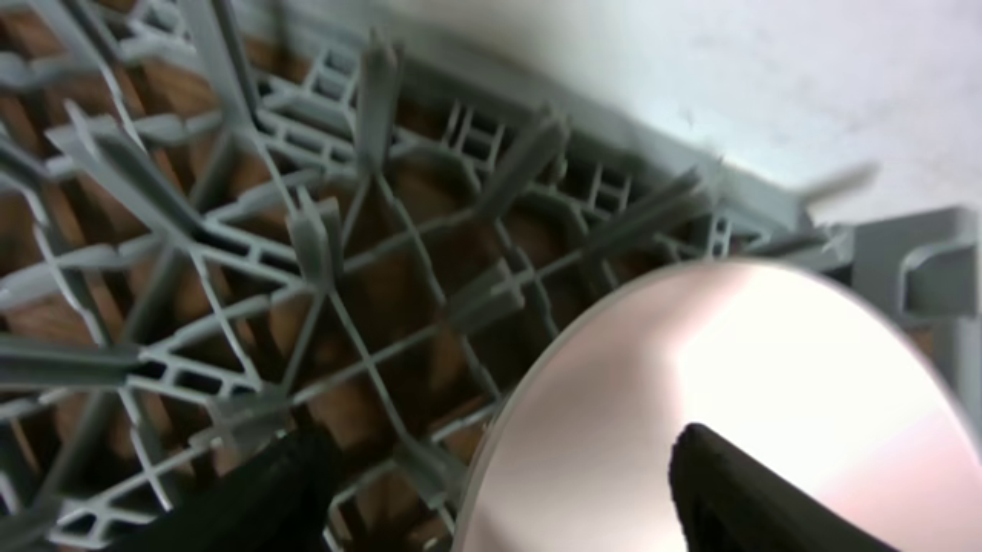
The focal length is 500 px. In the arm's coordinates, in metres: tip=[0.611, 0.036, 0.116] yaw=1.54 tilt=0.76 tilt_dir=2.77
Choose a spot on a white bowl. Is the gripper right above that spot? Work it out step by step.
White bowl: pixel (737, 353)
Spot straight below the gripper: (408, 428)
Gap right in the picture ≈ 0.067 m
Gap up in the picture ≈ 0.022 m
Picture right, in the arm's axes = (cos(yaw), sin(yaw)) = (cos(1.54), sin(1.54)) = (0.031, 1.000)
Picture up, in the arm's axes = (-sin(yaw), cos(yaw)) = (-1.000, 0.031)
Move = gap right * picture right + gap up * picture up = 0.067 * (0.031, 1.000) + 0.022 * (-1.000, 0.031) = (-0.020, 0.068) m
Target = tip + move = (0.611, 0.036) + (-0.020, 0.068) = (0.591, 0.104) m
Distance to move = sqrt((-0.020)^2 + 0.068^2) = 0.071 m
Lined up (within 0.02 m)? 0.071 >= 0.02, so no
